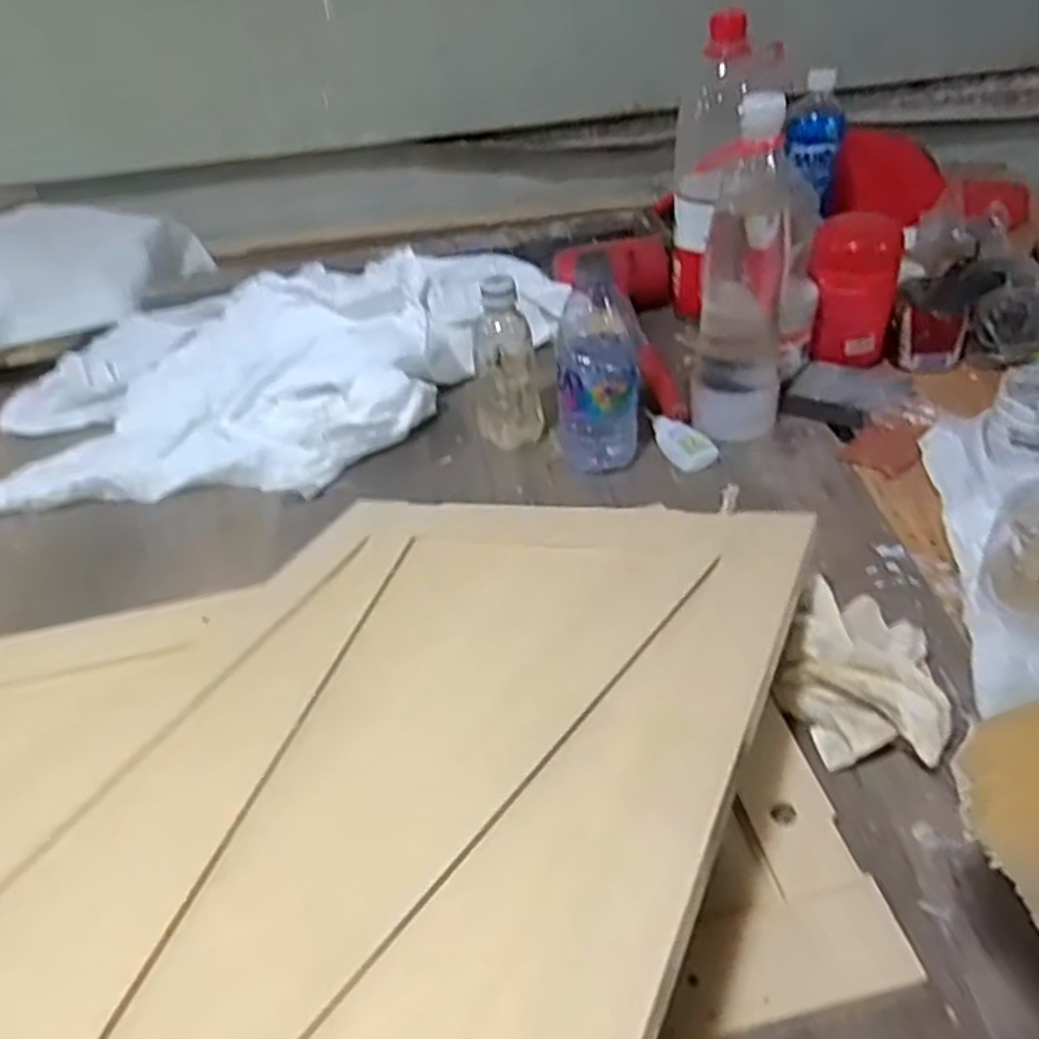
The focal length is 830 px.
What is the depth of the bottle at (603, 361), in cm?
72.0
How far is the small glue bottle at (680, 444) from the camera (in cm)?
77.5
